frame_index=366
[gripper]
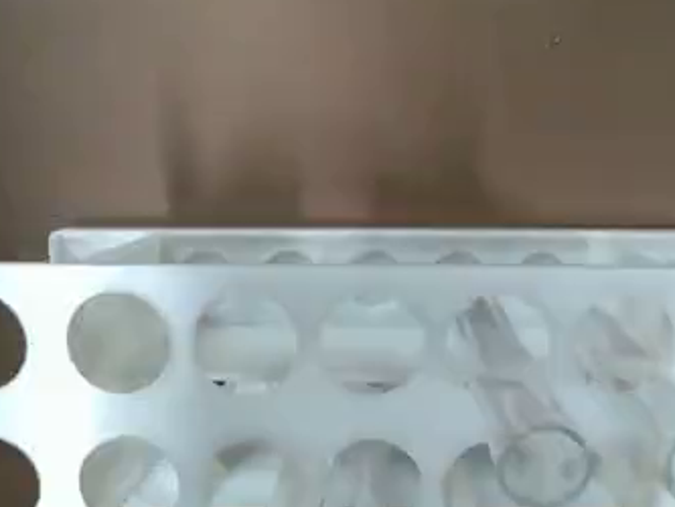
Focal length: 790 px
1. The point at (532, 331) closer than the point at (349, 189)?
yes
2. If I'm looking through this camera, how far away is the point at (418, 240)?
I'd estimate 26.1 centimeters.
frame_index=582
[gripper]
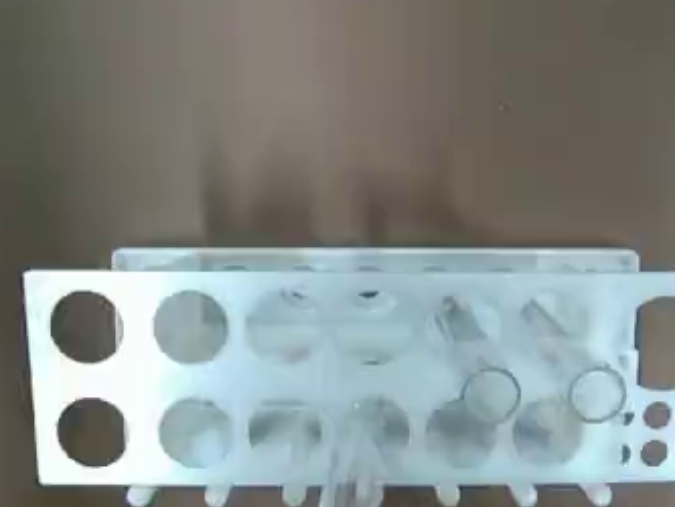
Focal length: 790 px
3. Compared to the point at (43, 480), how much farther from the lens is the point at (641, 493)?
Roughly 9.4 centimeters farther from the camera.
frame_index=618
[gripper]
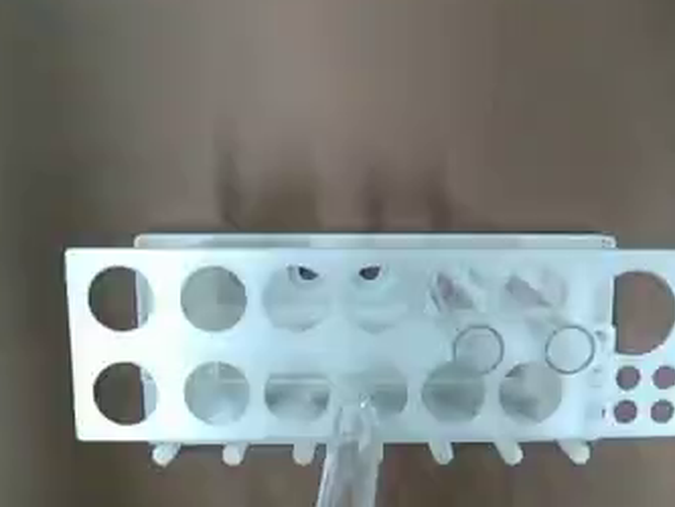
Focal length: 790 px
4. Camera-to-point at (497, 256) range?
Depth: 27.3 centimeters.
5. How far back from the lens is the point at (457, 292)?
Maybe 27.4 centimeters.
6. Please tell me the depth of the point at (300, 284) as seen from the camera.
Roughly 27.5 centimeters.
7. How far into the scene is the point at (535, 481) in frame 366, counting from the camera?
I'd say 12.0 centimeters.
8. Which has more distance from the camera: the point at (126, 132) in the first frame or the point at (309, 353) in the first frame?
It would be the point at (126, 132) in the first frame.
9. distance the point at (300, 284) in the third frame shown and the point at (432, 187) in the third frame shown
11.4 centimeters
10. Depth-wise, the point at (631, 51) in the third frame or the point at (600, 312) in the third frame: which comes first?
The point at (600, 312) in the third frame is closer.
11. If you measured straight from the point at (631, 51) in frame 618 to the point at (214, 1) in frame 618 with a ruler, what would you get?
Roughly 18.7 centimeters in a straight line.
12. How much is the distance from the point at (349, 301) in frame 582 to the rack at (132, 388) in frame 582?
Estimated: 7.3 centimeters.
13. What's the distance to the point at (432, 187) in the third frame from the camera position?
About 36.6 centimeters.
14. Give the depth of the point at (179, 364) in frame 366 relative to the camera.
Looks like 17.4 centimeters.
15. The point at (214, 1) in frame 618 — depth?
That's 36.1 centimeters.
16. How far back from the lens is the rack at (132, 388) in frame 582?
Maybe 24.5 centimeters.
